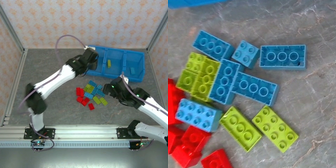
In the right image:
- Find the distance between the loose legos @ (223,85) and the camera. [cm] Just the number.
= 31.0
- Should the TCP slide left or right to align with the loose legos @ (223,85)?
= left
